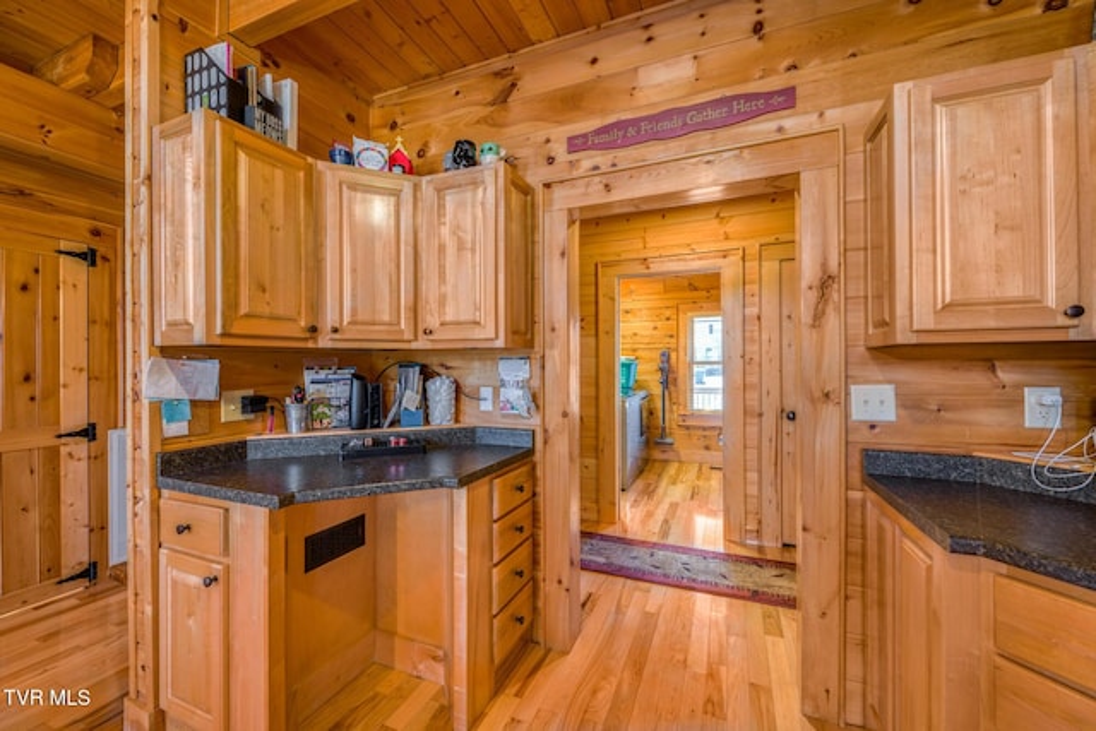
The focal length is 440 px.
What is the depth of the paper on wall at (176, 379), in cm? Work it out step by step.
Endpoints: (143, 379), (219, 379)
Real size ≈ 28.4 cm
Size in the image = 219 − 143 = 76 px
Distance from the camera = focal length × real size ÷ size in the image = 440 × 28.4 ÷ 76 = 164.4 cm
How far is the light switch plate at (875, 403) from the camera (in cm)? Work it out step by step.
Endpoints: (849, 403), (896, 403)
Real size ≈ 17.0 cm
Size in the image = 896 − 849 = 47 px
Distance from the camera = focal length × real size ÷ size in the image = 440 × 17.0 ÷ 47 = 159.1 cm
